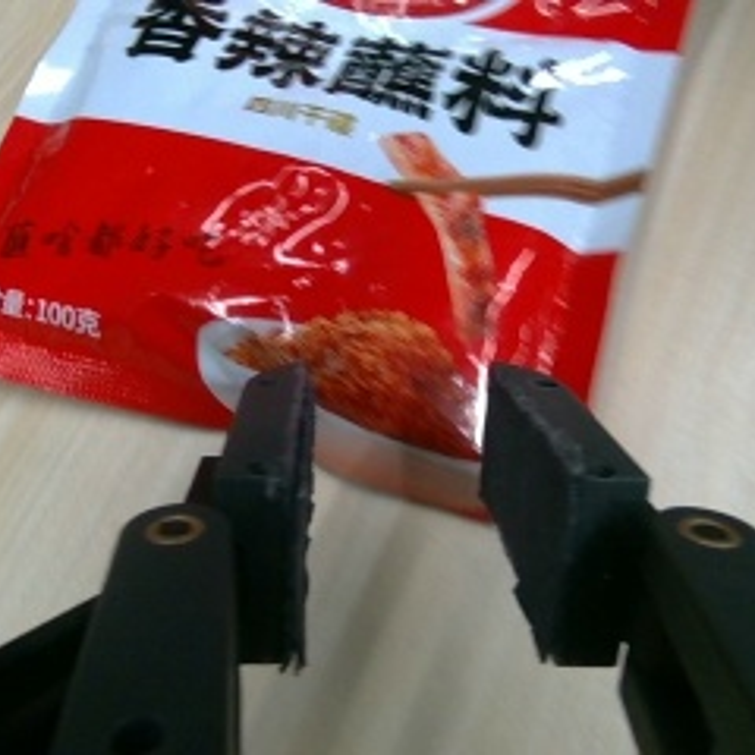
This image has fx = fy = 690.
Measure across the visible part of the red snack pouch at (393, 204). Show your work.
Real size: about 15.8 cm
Opposite edges: (25, 97), (611, 268)
Size in the image = sqrt((611 - 25)^2 + (268 - 97)^2) = 610 px
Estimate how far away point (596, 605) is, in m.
0.077
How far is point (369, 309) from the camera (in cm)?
14.4
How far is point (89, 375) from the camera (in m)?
0.154
